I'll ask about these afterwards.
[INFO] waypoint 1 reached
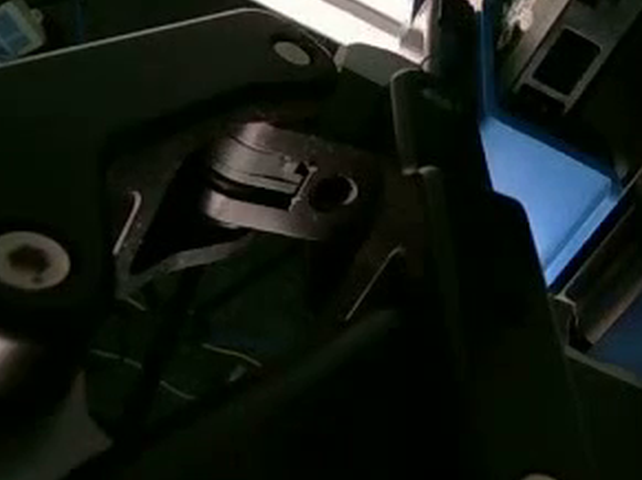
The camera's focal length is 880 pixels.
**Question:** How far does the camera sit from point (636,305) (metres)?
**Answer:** 0.116

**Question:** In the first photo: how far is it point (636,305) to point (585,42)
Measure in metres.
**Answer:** 0.037

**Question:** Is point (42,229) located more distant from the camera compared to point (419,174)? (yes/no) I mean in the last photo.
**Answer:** No

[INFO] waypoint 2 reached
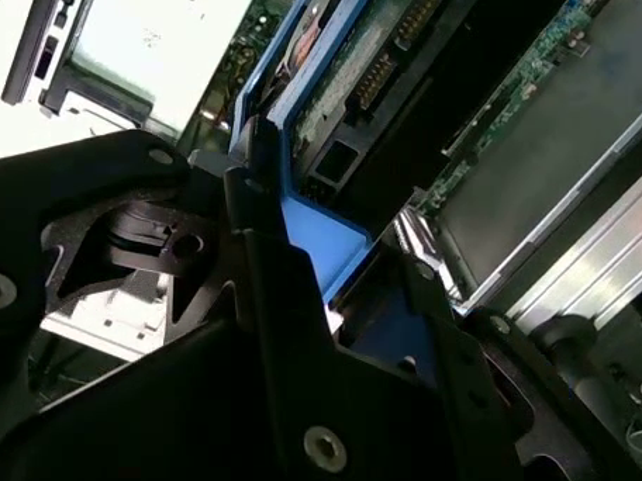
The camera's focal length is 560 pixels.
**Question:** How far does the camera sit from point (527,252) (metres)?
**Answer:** 0.387

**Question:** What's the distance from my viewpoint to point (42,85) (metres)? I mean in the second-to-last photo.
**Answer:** 0.089

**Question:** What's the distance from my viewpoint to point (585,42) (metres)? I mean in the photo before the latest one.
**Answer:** 0.118

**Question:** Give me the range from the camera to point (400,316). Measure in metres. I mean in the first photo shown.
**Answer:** 0.088

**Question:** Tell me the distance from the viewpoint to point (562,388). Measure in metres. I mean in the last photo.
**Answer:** 0.116

